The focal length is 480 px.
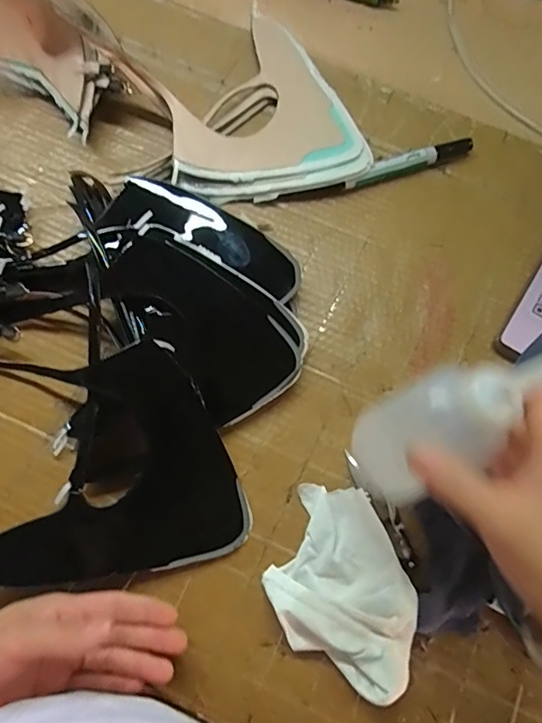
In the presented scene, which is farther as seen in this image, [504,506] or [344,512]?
[344,512]

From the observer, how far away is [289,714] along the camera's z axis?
352 millimetres

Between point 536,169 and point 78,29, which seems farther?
point 536,169

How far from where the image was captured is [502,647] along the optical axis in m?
0.367

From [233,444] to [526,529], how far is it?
24.0cm

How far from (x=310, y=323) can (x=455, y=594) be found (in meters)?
0.247

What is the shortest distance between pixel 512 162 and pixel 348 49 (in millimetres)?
220

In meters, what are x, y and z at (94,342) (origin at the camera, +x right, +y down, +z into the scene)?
(-0.147, -0.016, 0.400)

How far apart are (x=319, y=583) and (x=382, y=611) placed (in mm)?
50

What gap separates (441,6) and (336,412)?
50.1 centimetres

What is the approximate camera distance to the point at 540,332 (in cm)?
43.1

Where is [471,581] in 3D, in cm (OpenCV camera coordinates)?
(15.4, 16.9, 36.7)

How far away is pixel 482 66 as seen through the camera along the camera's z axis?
0.544 meters

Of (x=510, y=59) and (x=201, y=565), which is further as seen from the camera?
(x=510, y=59)

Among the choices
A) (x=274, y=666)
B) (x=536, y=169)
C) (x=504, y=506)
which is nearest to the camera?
(x=504, y=506)

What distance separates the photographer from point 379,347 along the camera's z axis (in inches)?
17.00

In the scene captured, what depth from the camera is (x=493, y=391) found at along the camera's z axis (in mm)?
245

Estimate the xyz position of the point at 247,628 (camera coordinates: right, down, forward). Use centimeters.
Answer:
(-1.8, 20.6, 36.9)

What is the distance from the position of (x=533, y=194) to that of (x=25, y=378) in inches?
20.45

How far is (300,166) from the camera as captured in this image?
18.35 inches

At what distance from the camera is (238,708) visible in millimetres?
353

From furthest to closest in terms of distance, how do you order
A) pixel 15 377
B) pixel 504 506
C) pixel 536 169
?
pixel 536 169, pixel 15 377, pixel 504 506

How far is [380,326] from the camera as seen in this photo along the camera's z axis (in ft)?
1.433
